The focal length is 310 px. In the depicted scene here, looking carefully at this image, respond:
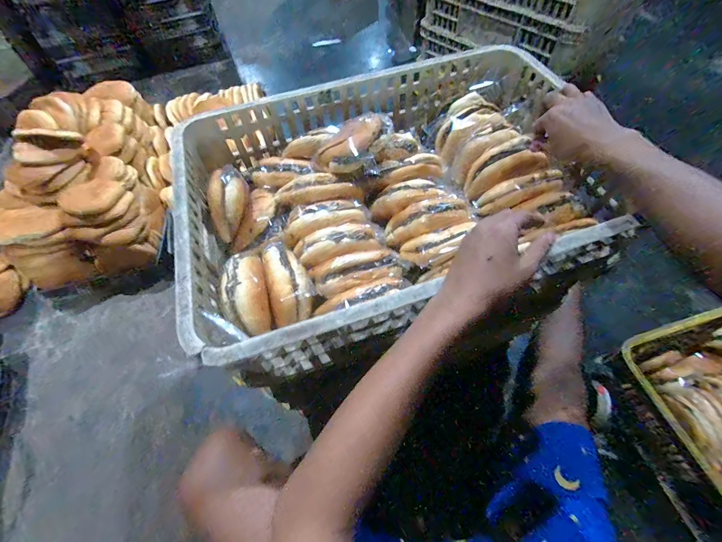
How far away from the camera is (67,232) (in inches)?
33.26

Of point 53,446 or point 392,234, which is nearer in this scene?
point 392,234

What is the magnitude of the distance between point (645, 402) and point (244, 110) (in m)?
0.946

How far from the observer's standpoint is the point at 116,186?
0.883 metres

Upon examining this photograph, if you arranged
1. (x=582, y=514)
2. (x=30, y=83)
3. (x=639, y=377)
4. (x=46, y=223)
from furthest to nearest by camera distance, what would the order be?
1. (x=30, y=83)
2. (x=46, y=223)
3. (x=639, y=377)
4. (x=582, y=514)

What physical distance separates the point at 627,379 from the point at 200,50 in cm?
212.1

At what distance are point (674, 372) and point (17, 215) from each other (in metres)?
1.693

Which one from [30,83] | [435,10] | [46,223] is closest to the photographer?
[46,223]

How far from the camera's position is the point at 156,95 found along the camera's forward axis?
164.8cm

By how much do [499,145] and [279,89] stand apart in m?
1.937

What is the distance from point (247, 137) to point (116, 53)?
1587mm

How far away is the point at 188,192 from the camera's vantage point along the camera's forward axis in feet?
1.404

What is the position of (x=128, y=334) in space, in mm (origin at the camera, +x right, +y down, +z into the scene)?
(-699, 190, 947)

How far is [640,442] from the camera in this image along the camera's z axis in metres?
0.637

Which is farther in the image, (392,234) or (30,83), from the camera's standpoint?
(30,83)

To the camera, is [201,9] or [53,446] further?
[201,9]

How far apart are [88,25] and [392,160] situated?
1810mm

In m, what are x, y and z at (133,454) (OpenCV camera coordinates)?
(-0.529, 0.428, 0.733)

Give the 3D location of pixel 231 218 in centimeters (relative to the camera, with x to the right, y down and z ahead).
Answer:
(-18.9, -7.7, 46.0)

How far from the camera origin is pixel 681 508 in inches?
22.96

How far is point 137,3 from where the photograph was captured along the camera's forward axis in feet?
4.702

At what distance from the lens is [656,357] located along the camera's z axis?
725 mm

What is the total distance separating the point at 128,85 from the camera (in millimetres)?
1134
